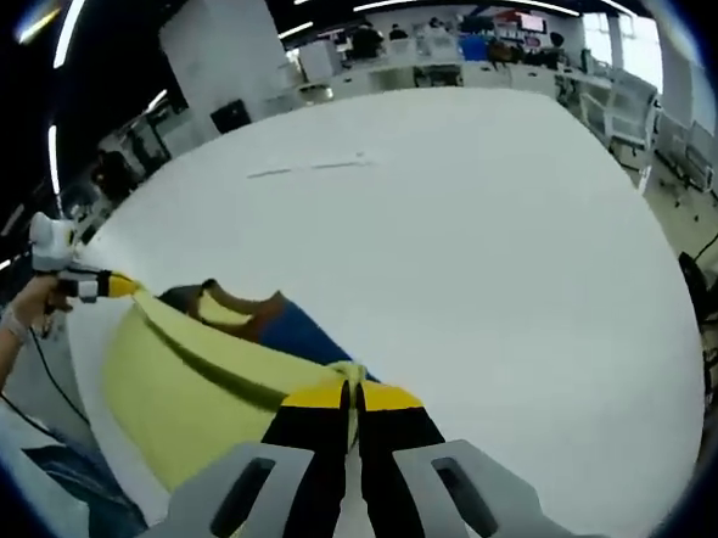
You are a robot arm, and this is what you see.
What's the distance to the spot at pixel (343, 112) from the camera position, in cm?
About 67.2 cm.
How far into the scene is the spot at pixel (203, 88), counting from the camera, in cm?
Somewhere near 211.1 cm.
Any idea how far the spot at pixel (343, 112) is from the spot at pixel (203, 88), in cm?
The distance is about 288.0 cm.
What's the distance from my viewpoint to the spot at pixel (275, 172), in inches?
Roughly 18.2 in from the viewpoint.
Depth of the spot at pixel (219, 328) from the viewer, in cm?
Around 22.0 cm.
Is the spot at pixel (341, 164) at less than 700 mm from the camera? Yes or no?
Yes
